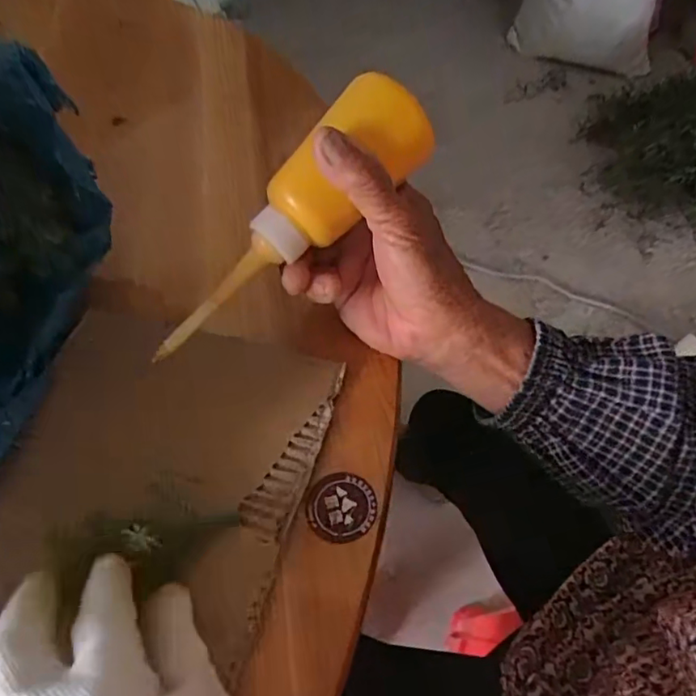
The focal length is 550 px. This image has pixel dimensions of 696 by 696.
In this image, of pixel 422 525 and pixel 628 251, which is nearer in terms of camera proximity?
pixel 422 525

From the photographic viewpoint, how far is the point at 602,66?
61.13 inches

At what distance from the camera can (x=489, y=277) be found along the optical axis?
122.6 cm

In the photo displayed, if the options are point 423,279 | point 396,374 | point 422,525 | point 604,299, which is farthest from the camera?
point 604,299

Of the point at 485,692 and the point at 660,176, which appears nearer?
the point at 485,692

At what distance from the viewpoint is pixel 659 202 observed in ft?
4.051

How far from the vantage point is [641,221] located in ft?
4.083

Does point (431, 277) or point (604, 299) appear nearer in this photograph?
point (431, 277)

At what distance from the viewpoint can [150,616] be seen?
202 millimetres

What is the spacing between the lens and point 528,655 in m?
0.364

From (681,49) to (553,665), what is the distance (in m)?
1.716

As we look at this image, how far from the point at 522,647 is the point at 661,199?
1.167 meters

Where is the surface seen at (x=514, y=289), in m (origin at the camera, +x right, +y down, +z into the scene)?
(0.368, -0.130, 1.220)

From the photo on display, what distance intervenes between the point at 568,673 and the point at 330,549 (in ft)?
0.727

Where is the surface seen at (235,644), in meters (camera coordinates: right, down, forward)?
(-0.048, 0.126, 0.229)

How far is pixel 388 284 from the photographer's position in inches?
11.22

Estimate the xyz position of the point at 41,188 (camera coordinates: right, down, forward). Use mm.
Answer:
(-178, -93, 315)

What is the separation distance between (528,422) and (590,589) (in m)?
0.188

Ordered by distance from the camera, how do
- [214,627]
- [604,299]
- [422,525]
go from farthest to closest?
[604,299] > [422,525] > [214,627]

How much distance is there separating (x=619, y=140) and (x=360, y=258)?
122.5 centimetres

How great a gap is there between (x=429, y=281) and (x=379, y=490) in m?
0.105

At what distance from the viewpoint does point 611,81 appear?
1.546m

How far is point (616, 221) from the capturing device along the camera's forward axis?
126.3 cm
